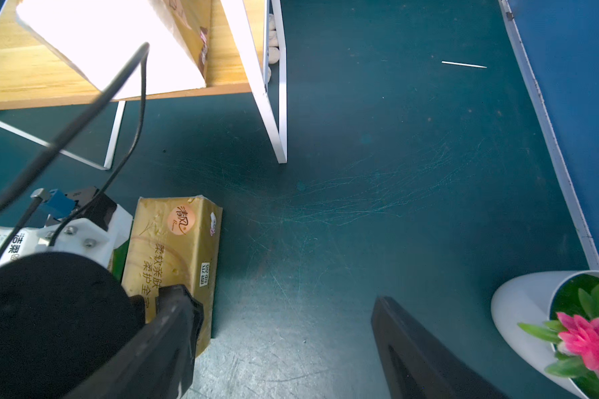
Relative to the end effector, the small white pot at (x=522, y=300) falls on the right.
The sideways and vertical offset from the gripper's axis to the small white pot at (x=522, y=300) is 24 cm right and 10 cm down.
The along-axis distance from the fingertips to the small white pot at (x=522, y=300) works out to 9 cm.
